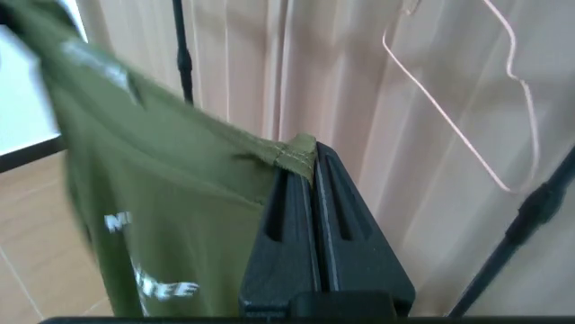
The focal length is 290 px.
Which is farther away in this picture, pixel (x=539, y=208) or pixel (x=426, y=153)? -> Pixel (x=426, y=153)
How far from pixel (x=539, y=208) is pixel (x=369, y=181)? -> About 50.9 centimetres
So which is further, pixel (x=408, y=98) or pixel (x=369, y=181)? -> Pixel (x=369, y=181)
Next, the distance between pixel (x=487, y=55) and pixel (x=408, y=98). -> About 16.9 centimetres
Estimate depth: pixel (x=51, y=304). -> About 96.9 centimetres
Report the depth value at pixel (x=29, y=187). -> About 138.8 centimetres
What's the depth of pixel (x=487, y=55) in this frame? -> About 56.3 centimetres
